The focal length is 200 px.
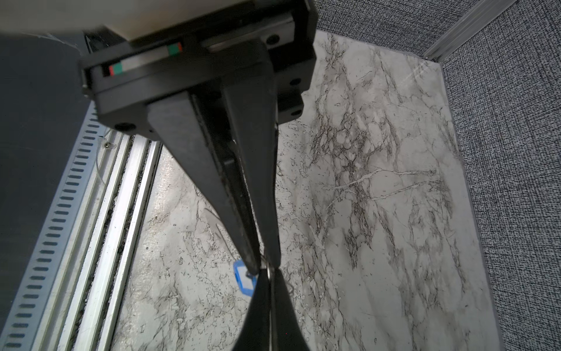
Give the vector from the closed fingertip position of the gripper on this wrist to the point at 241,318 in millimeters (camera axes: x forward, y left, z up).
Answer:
(223, 49, -176)

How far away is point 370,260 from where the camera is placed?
1.264 ft

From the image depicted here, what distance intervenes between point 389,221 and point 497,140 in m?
0.342

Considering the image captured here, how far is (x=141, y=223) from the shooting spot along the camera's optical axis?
0.335 m

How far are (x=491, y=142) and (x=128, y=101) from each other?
0.720 meters

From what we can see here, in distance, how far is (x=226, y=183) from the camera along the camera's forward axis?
8.1cm

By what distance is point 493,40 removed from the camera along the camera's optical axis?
1.639 feet

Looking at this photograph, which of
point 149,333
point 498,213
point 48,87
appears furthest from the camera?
point 498,213

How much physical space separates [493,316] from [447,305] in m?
0.112

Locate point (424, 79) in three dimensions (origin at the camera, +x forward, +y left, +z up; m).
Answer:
(0.561, -0.439, 0.238)

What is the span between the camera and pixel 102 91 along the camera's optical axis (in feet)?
0.247

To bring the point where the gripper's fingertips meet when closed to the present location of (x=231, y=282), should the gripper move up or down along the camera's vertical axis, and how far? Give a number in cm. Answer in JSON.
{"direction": "down", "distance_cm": 12.8}

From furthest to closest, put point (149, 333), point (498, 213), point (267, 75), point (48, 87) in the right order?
point (498, 213) → point (48, 87) → point (149, 333) → point (267, 75)

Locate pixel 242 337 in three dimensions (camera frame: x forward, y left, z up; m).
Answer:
(0.058, 0.009, -0.047)

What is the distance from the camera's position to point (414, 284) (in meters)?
0.389

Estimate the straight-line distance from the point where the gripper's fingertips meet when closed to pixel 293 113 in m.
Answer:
0.093

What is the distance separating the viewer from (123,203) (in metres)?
0.330

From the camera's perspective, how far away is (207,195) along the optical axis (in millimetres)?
81

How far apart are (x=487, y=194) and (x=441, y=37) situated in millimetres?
448

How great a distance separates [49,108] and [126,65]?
0.437 meters

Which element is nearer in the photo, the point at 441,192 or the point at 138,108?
the point at 138,108

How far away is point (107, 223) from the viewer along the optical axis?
32.2 cm

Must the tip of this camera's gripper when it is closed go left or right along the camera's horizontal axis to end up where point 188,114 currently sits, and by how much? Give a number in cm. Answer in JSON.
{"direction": "left", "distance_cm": 3.0}

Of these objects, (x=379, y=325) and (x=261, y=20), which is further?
(x=379, y=325)

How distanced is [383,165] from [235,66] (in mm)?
467

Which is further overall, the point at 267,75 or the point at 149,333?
the point at 149,333

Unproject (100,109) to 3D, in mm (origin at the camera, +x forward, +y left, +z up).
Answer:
(75, 65, 21)
